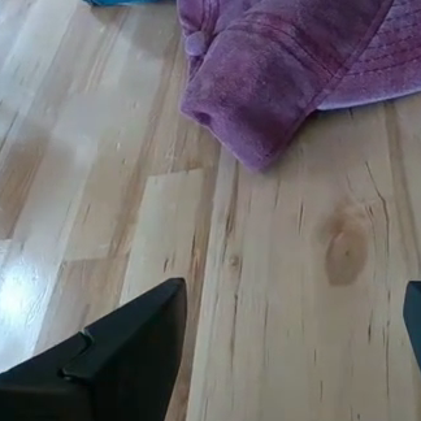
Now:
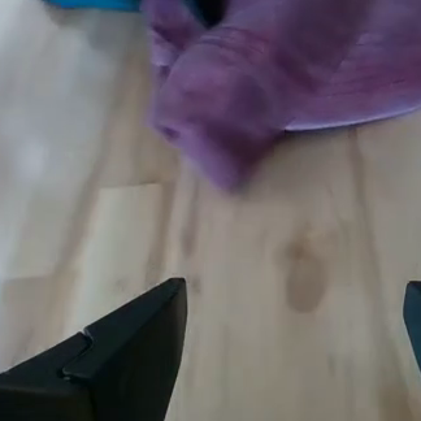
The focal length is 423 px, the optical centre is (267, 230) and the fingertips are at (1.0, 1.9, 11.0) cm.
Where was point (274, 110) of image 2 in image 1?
[305, 90]
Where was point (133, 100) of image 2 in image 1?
[175, 92]
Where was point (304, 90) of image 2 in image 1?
[334, 68]
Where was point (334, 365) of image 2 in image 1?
[373, 338]
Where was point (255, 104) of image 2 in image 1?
[284, 86]
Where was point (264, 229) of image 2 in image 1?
[302, 206]
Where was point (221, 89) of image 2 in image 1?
[250, 72]
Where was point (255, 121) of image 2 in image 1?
[285, 102]
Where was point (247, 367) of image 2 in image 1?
[287, 339]
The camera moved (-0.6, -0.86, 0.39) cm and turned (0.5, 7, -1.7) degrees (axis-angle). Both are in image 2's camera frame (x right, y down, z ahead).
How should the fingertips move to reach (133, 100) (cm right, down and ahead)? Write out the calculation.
In image 1: (175, 92)
Lens distortion: small
Without the rotation = (175, 92) rotated by (-0.5, -7, 1.7) degrees = (124, 88)
Shift in y = 88 - 100 = -12 px
Pixels from centre = 88 - 230 = -142 px
Depth = (focal length * move down - pixels from centre * move ahead) / shift = (423 * (-0.86) - (-142) * 0.39) / (-12) = (-363.78 - (-55.38)) / (-12) = -308.4 / (-12) = 25.7 cm
Right of the camera = (x - centre x) * depth / focal length = (133 - 267) * 25.7 / 423 = -8.1 cm
Down from the camera = (y - centre y) * depth / focal length = (100 - 230) * 25.7 / 423 = -7.9 cm
Offset = (right, down, depth) - fingertips = (-8.1, -7.9, 25.7) - (1.0, 1.9, 11.0) = (-9.1, -9.8, 14.7) cm
Would the fingertips close on that exact spot? no
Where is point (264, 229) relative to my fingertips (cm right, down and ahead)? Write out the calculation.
In image 1: (302, 206)
Lens distortion: small
Without the rotation = (302, 206) rotated by (-0.5, -7, 1.7) degrees = (251, 210)
Shift in y = 210 - 229 = -19 px
Pixels from centre = 210 - 230 = -20 px
Depth = (focal length * move down - pixels from centre * move ahead) / shift = (423 * (-0.86) - (-20) * 0.39) / (-19) = (-363.78 - (-7.8)) / (-19) = -355.98 / (-19) = 18.7 cm
Right of the camera = (x - centre x) * depth / focal length = (264 - 267) * 18.7 / 423 = -0.1 cm
Down from the camera = (y - centre y) * depth / focal length = (229 - 230) * 18.7 / 423 = 0.0 cm
Offset = (right, down, depth) - fingertips = (-0.1, 0.0, 18.7) - (1.0, 1.9, 11.0) = (-1.1, -1.9, 7.7) cm
Would the fingertips close on that exact spot? no
